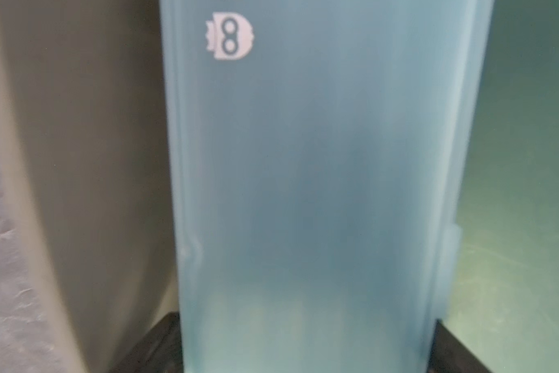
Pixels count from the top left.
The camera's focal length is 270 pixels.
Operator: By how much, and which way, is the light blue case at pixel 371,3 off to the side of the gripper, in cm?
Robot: Right: 2.0 cm
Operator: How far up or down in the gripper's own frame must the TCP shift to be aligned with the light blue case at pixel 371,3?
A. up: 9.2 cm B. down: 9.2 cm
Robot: A. up: 9.2 cm
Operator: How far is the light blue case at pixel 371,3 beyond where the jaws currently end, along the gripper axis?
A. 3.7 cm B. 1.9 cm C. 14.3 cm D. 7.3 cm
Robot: B. 1.9 cm
